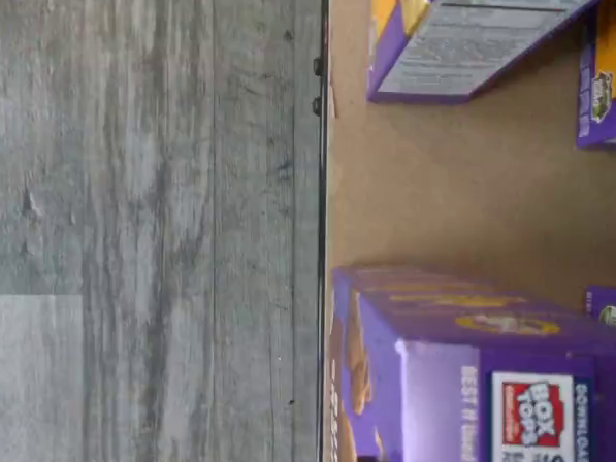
How much farther into the scene does pixel x=184, y=290 lie than pixel x=455, y=186? Tell me briefly. Answer: Roughly 0.064 m.
distance from camera to pixel x=205, y=70? Tell me briefly. Answer: Around 0.370 m.
What distance separates pixel x=491, y=345 from the camera? Tell me briefly. Answer: Around 0.114 m.
What distance separates pixel x=140, y=287 from the camera? Answer in a sentence. Answer: The camera is 0.369 m from pixel x=140, y=287.
Could you work out the distance between pixel x=455, y=186 and pixel x=190, y=457? Answer in a sentence. Answer: The distance is about 0.221 m.
Pixel x=190, y=457 — depth? Tell me briefly. Answer: 0.370 m or so.
Pixel x=184, y=236 is how far from the camera? Tell me briefly. Answer: Close to 0.370 m.
